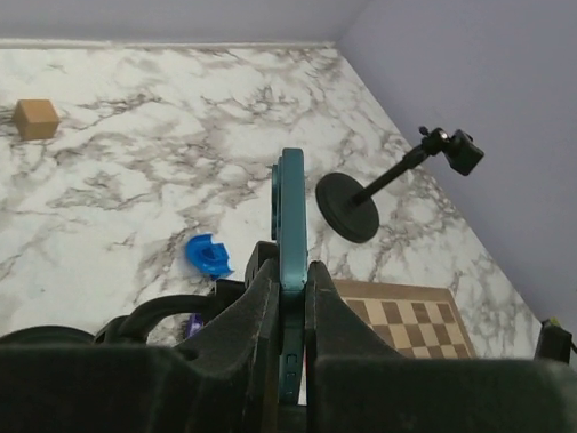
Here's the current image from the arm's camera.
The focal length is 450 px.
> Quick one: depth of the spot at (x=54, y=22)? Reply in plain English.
From the viewpoint of this photo, the spot at (x=54, y=22) is 46.5 cm away.
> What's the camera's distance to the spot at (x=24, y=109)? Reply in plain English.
The distance from the camera to the spot at (x=24, y=109) comes out to 38.4 cm.
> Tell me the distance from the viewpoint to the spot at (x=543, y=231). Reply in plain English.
The spot at (x=543, y=231) has a depth from the camera of 85.0 cm.
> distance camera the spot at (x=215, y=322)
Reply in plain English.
The camera is separated from the spot at (x=215, y=322) by 9.5 cm.
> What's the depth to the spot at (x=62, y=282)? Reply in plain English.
The distance from the camera to the spot at (x=62, y=282) is 35.4 cm.
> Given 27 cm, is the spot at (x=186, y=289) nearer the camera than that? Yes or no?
No.
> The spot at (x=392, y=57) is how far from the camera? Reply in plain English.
The spot at (x=392, y=57) has a depth from the camera of 91.4 cm.
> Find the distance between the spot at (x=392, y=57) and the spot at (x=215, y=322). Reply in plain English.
A straight line from the spot at (x=392, y=57) to the spot at (x=215, y=322) would be 92.1 cm long.
